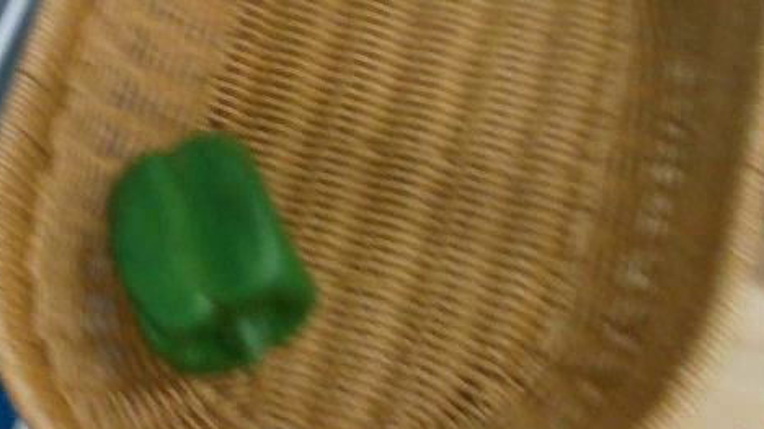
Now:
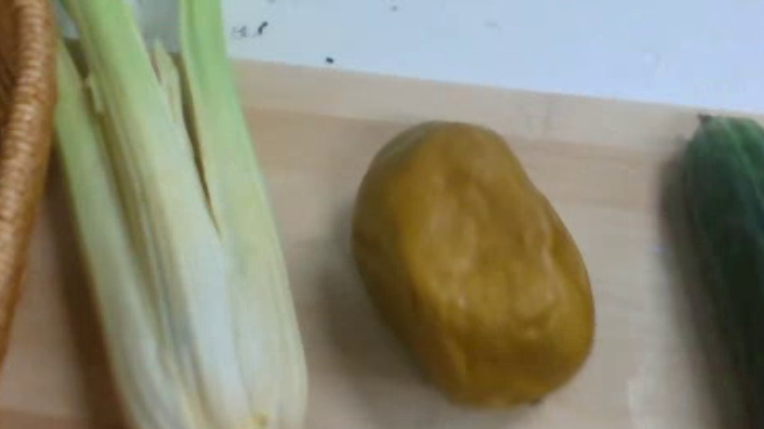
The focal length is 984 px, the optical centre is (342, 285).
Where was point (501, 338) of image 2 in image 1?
out of view
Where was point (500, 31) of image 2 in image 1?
out of view
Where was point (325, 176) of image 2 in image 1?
out of view
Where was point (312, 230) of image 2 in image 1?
out of view
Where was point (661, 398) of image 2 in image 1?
out of view
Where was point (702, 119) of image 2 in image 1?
out of view
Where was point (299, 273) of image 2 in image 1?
out of view
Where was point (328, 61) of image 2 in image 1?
out of view
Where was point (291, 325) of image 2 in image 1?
out of view
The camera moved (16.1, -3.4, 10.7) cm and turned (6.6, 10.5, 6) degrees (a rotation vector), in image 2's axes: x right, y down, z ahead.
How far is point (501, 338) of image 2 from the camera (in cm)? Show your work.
In image 1: out of view, so can't triangulate
Estimated depth ≈ 27.9 cm
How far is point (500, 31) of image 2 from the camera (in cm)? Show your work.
In image 1: out of view, so can't triangulate
Estimated depth ≈ 39.3 cm
